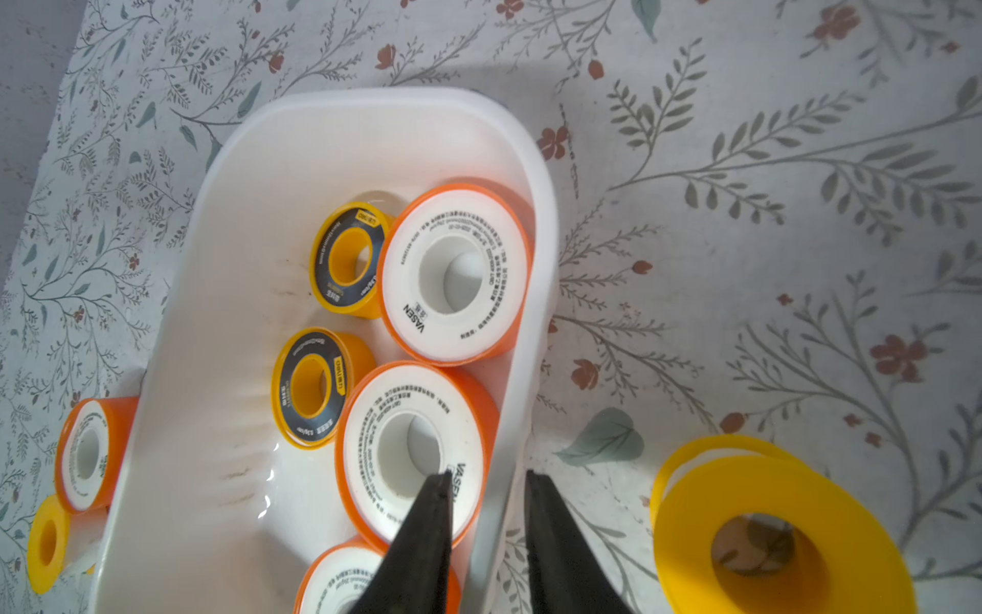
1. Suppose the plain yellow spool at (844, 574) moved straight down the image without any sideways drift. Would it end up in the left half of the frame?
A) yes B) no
B
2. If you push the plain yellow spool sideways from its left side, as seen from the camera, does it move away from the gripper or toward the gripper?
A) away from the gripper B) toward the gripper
A
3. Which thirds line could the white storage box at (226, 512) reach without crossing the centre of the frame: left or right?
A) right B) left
B
